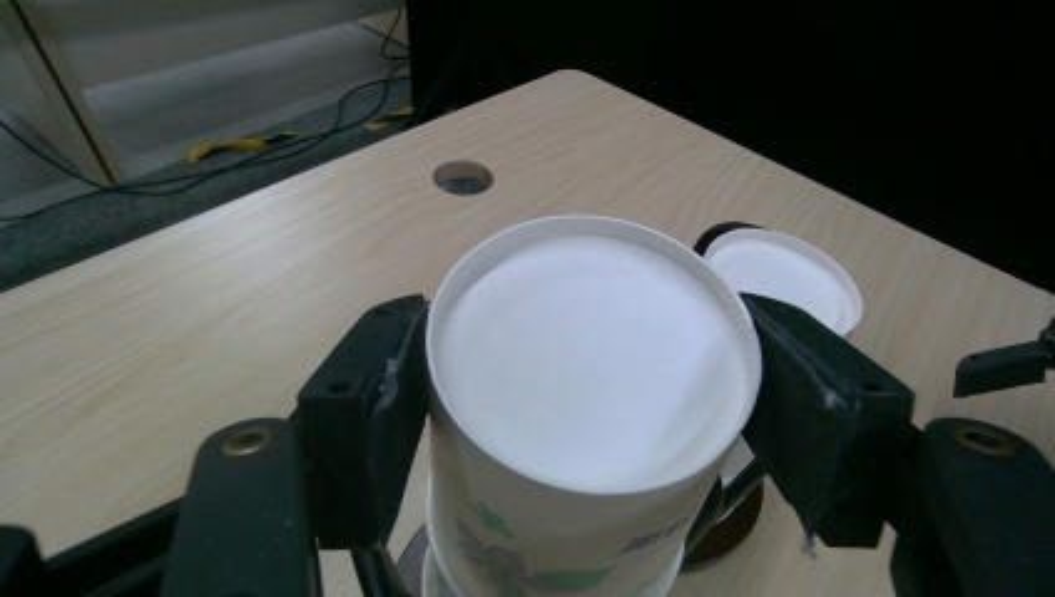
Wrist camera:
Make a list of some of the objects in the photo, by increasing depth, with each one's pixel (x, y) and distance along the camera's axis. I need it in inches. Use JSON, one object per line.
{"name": "white round lid", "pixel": [580, 351], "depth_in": 4.1}
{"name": "black cable", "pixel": [299, 145], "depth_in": 63.1}

